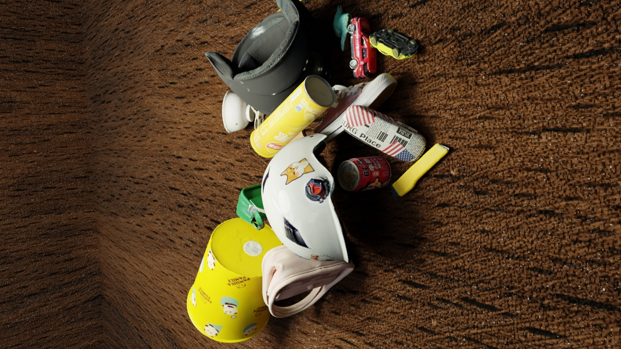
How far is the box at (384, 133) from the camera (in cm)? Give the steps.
Opposite edges: (344, 112), (423, 151)
Actual size across the line of sight ≈ 16.4 cm
Size in the image = √((423 − 344)² + (151 − 112)²) = 88 px
Focal length ≈ 450 px
Depth = focal length × actual size / size in the image = 450 × 16.4 / 88 = 83.9 cm
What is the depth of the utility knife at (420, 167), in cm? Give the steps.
Opposite edges: (444, 145), (393, 196)
Actual size across the line of sight ≈ 13.4 cm
Size in the image = √((444 − 393)² + (196 − 145)²) = 72 px
Depth = focal length × actual size / size in the image = 450 × 13.4 / 72 = 83.8 cm
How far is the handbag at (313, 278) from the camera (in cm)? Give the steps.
Opposite edges: (261, 267), (353, 267)
Actual size across the line of sight ≈ 21.0 cm
Size in the image = 353 − 261 = 92 px
Depth = focal length × actual size / size in the image = 450 × 21.0 / 92 = 102.7 cm
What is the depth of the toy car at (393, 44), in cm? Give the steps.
Opposite edges: (371, 34), (414, 54)
Actual size across the line of sight ≈ 9.0 cm
Size in the image = √((414 − 371)² + (54 − 34)²) = 47 px
Depth = focal length × actual size / size in the image = 450 × 9.0 / 47 = 86.2 cm
